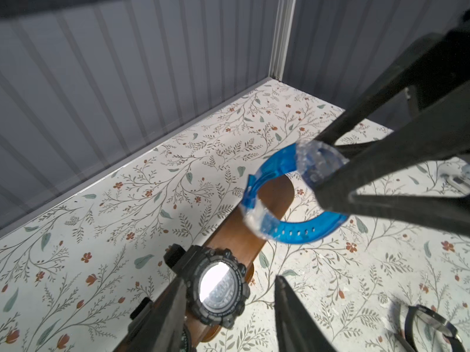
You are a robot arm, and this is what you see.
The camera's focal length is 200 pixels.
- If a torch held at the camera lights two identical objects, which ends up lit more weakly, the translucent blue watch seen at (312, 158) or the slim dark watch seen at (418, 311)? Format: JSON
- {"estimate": "the slim dark watch"}
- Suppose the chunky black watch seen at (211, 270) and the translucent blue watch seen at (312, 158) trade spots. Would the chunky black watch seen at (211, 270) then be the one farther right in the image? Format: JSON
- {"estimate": "yes"}
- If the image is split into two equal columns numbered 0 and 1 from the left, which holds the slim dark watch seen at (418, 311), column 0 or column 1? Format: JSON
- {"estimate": "column 1"}
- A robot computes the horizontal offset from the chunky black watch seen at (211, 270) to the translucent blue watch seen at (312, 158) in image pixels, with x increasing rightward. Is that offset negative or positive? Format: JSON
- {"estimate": "positive"}
